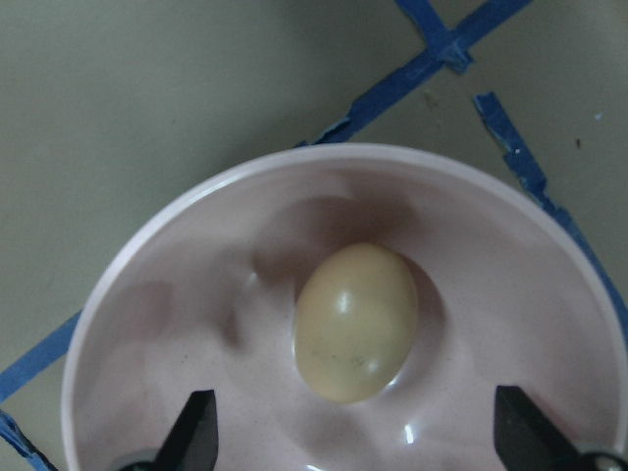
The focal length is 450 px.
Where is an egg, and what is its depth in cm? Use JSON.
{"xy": [356, 316], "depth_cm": 14.8}
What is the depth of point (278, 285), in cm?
17.9
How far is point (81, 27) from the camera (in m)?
0.163
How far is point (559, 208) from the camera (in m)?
0.182
